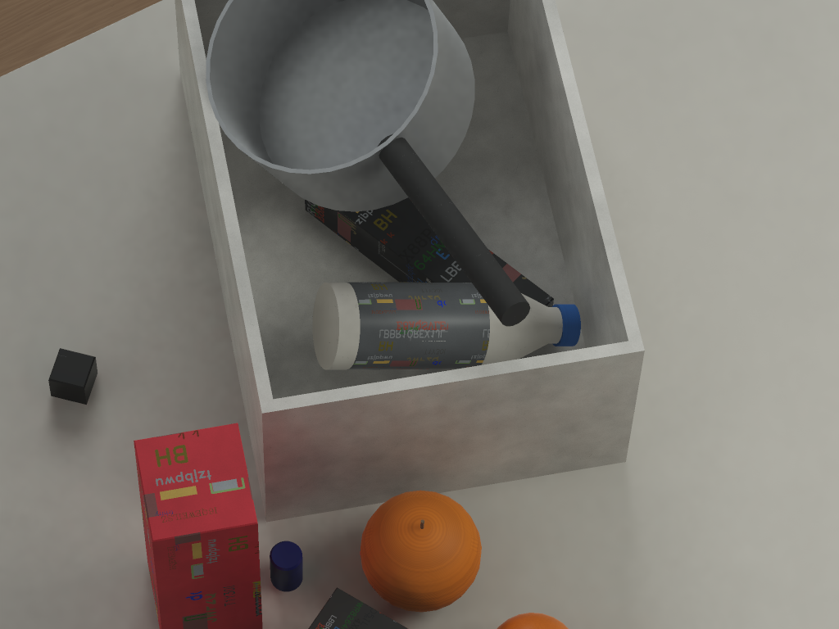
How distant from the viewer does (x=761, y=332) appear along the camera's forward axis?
2.52m

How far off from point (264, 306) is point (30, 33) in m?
1.26

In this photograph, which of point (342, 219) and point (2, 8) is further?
point (2, 8)

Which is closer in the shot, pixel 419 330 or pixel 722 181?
pixel 419 330

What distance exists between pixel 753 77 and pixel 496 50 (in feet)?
0.64

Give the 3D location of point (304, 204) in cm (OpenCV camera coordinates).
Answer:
(-8.5, -8.2, 256.0)

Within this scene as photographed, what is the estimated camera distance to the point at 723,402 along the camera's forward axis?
2.49 meters

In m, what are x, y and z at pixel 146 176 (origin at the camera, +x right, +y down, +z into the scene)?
(-0.203, -0.103, 2.572)

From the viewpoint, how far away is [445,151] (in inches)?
95.42

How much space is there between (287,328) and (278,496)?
0.513ft

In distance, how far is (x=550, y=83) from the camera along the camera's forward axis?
247.4cm

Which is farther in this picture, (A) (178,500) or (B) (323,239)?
(B) (323,239)

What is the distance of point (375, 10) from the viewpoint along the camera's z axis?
248.5cm

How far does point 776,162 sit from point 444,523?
0.43 m

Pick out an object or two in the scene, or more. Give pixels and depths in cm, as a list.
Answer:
- bottle [428, 327]: 239.2 cm
- box [200, 529]: 222.3 cm

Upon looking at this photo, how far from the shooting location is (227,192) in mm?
2370

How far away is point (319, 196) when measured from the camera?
2425mm

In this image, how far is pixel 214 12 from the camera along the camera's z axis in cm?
253.6
